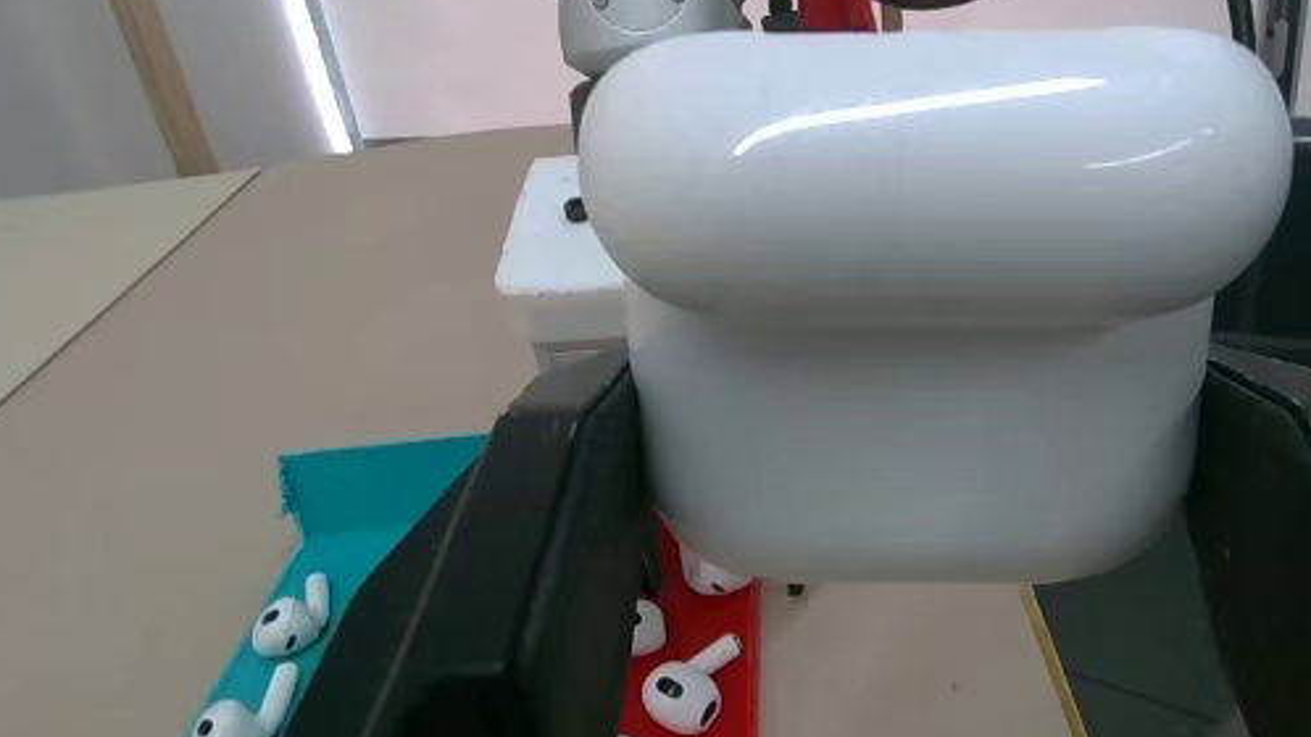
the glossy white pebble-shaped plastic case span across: 0.05 m.
